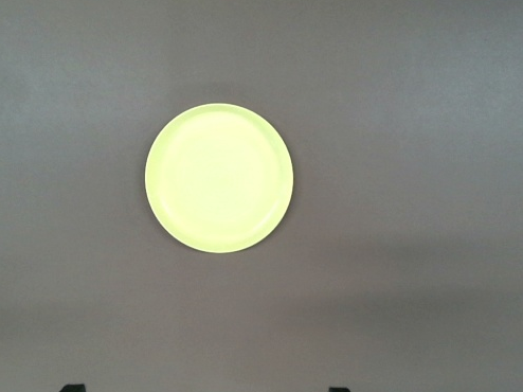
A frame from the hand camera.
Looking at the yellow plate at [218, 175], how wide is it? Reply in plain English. The true width of the yellow plate at [218, 175] is 0.186 meters.
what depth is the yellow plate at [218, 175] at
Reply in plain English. The depth of the yellow plate at [218, 175] is 0.524 meters.
